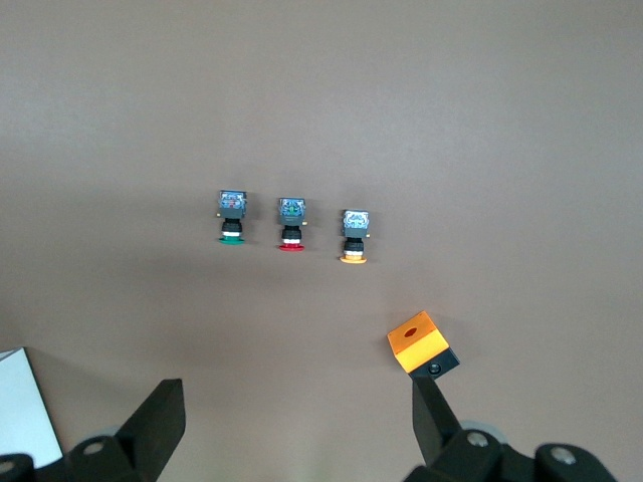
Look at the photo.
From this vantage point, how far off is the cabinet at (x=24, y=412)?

59.5 centimeters

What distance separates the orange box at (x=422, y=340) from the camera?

54.2 centimeters

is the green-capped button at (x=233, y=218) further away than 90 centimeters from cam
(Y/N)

N

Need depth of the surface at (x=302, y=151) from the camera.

56.3 centimeters

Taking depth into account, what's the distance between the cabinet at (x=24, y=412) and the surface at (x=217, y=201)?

44.4 centimeters

